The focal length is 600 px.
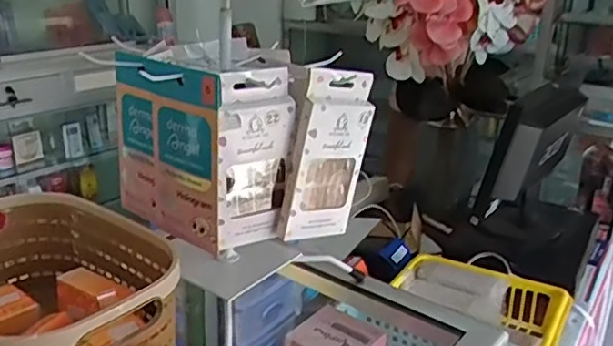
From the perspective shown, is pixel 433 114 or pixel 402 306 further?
pixel 433 114

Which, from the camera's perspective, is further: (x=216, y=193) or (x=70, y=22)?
(x=70, y=22)

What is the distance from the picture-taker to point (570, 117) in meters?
1.150

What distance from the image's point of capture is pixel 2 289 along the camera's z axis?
524mm

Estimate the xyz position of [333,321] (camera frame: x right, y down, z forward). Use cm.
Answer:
(2.8, 15.4, 62.0)

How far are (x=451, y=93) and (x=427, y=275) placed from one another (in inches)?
16.82

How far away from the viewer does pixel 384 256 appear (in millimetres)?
1064

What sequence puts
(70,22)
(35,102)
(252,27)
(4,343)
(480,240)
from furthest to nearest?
(252,27) → (70,22) → (35,102) → (480,240) → (4,343)

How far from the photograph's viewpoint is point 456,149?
4.190 feet

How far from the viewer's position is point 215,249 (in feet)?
1.553

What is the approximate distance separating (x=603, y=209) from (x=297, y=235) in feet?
3.227

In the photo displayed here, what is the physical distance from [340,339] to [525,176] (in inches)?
22.43

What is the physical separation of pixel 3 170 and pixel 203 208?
1624 mm

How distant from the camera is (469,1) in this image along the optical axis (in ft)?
3.620

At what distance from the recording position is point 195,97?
44.7 cm

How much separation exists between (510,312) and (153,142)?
702 millimetres

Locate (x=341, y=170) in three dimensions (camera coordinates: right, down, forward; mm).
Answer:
(30, -2, 509)

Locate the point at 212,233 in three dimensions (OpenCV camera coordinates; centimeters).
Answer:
(-7.4, 4.7, 46.8)

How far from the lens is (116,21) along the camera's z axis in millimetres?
2378

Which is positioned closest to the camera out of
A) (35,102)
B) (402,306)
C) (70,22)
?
(402,306)

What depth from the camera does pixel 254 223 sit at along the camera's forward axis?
49.0cm

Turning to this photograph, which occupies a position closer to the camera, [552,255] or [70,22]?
[552,255]

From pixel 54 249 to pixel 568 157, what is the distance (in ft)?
6.002
